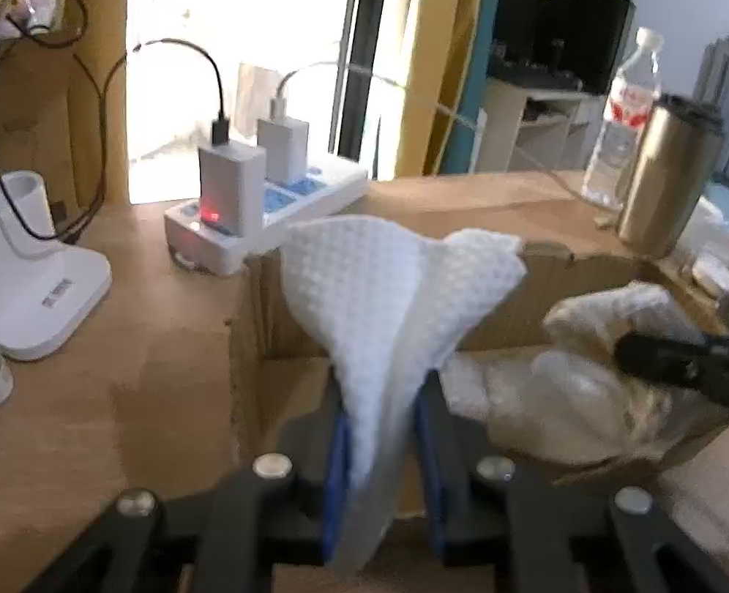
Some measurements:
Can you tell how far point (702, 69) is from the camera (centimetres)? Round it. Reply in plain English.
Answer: In this image, the depth of point (702, 69) is roughly 141 cm.
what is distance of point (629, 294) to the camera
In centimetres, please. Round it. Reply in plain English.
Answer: Relative to the camera, point (629, 294) sits at a depth of 18 cm.
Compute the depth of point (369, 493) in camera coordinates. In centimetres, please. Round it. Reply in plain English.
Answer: The range from the camera to point (369, 493) is 10 cm.
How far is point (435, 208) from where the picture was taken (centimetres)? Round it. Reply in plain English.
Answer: In this image, the depth of point (435, 208) is roughly 43 cm.
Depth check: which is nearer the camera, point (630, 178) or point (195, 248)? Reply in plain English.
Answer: Of point (630, 178) and point (195, 248), the one in front from the camera's view is point (195, 248).
